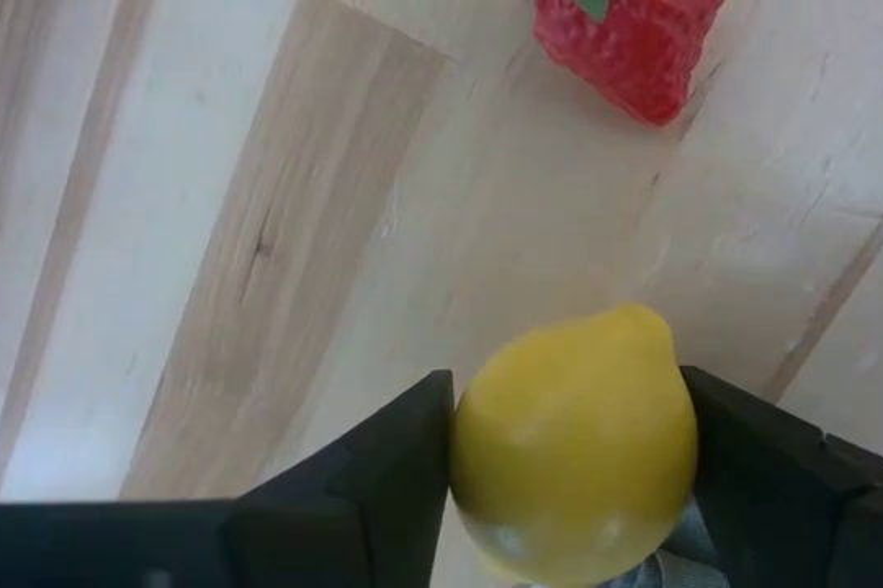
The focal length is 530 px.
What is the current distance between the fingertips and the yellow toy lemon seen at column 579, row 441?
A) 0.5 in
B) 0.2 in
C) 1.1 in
C
